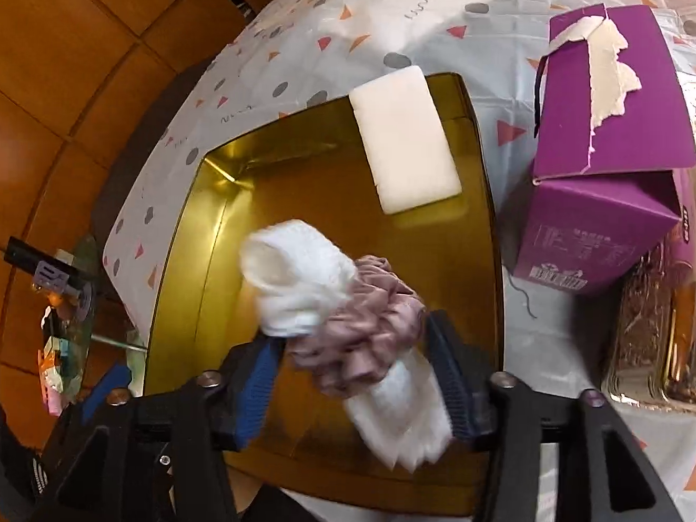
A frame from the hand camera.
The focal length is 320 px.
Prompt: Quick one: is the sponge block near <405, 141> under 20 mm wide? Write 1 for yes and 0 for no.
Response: 0

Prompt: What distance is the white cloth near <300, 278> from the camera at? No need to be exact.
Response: Depth: 10 cm.

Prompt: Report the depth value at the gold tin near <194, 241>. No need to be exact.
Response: Close to 31 cm.

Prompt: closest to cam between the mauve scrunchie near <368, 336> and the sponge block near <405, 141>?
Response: Going with the mauve scrunchie.

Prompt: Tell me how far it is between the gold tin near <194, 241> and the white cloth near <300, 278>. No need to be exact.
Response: Approximately 25 cm.

